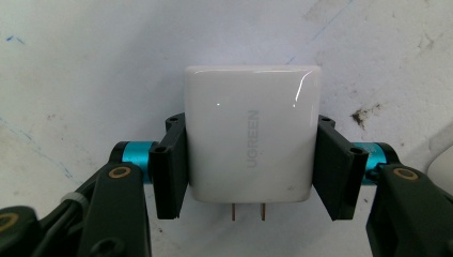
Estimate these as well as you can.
gripper aperture needed for the white UGREEN charger seen at (252, 104) (mm)? A rough figure will do. Tell me briefly.
Answer:
41 mm or so.
Looking at this photo, what's the depth of the white UGREEN charger seen at (252, 104) (mm)? A rough figure will do. Tell me briefly.
Answer:
Maybe 70 mm.
